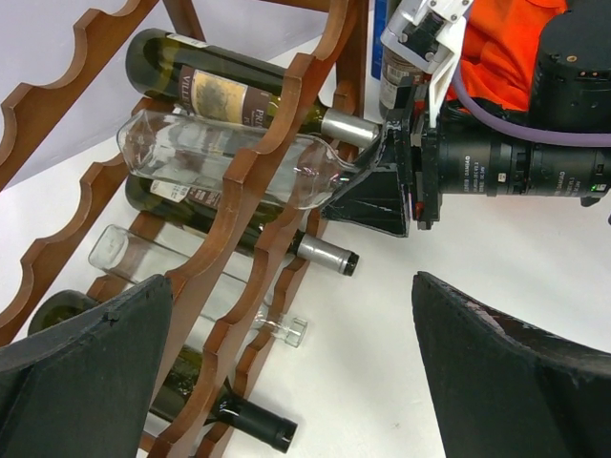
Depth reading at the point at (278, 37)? 0.694 metres
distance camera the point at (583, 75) 0.208 metres
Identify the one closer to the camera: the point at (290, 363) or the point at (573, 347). the point at (573, 347)
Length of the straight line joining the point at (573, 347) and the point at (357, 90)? 0.409 metres
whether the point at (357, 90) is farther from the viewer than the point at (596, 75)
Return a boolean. true
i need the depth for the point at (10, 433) 0.063 metres
